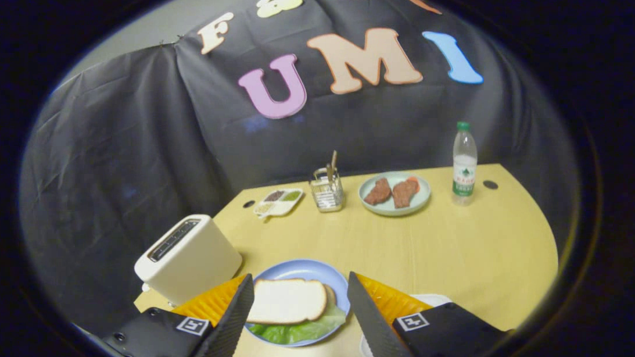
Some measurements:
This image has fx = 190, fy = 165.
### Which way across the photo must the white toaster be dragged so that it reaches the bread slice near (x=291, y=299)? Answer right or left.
Right.

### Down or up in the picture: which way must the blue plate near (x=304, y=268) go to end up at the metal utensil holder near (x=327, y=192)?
Up.

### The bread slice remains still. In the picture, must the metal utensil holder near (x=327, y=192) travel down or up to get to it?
Down.

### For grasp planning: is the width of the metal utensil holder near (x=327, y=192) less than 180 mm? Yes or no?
Yes.

